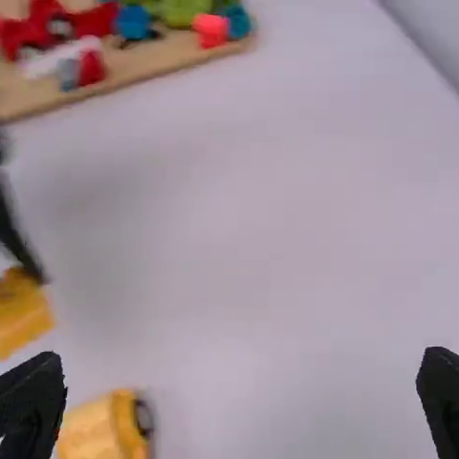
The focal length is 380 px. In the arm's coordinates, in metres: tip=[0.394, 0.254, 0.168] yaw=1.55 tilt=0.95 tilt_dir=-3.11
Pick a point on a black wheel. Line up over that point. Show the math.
Black wheel: at (144, 420)
Spot straight below the gripper: (267, 412)
Offset right in the picture ≈ -0.088 m
Offset up in the picture ≈ -0.005 m
Picture right, in the arm's axes = (cos(yaw), sin(yaw)) = (cos(1.55), sin(1.55)) = (0.021, 1.000)
Picture up, in the arm's axes = (-sin(yaw), cos(yaw)) = (-1.000, 0.021)
Move = offset right × picture right + offset up × picture up = -0.088 × (0.021, 1.000) + (-0.005) × (-1.000, 0.021) = (0.003, -0.088) m
Goal = tip + move = (0.394, 0.254) + (0.003, -0.088) = (0.397, 0.166) m
Length of the move = √(0.003² + (-0.088)²) = 0.088 m
Lined up before the move (within 0.02 m)? 0.088 ≥ 0.02, so no
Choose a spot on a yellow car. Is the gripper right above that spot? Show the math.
Yellow car: at (110, 427)
Spot straight below the gripper: (267, 412)
Offset right in the picture ≈ -0.103 m
Offset up in the picture ≈ -0.010 m
Picture right, in the arm's axes = (cos(yaw), sin(yaw)) = (cos(1.55), sin(1.55)) = (0.021, 1.000)
Picture up, in the arm's axes = (-sin(yaw), cos(yaw)) = (-1.000, 0.021)
Move = offset right × picture right + offset up × picture up = -0.103 × (0.021, 1.000) + (-0.010) × (-1.000, 0.021) = (0.008, -0.103) m
Goal = tip + move = (0.394, 0.254) + (0.008, -0.103) = (0.402, 0.151) m
Length of the move = √(0.008² + (-0.103)²) = 0.103 m
Lined up (within 0.02 m)? 0.103 ≥ 0.02, so no
